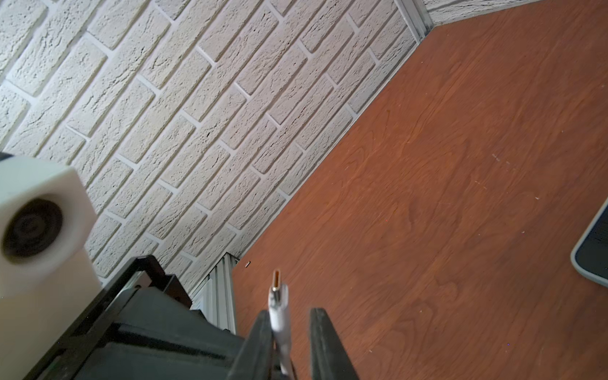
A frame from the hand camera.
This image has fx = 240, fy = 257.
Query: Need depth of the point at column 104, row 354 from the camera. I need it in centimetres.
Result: 9.3 cm
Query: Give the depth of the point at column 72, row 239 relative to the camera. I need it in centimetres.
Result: 8.6 cm
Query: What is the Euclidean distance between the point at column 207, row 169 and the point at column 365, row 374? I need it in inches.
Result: 18.3 in
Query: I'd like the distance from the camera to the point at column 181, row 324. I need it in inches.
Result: 4.2 in
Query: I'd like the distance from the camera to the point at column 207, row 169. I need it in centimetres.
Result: 55.3 cm
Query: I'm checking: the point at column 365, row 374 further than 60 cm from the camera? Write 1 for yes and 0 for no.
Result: 0
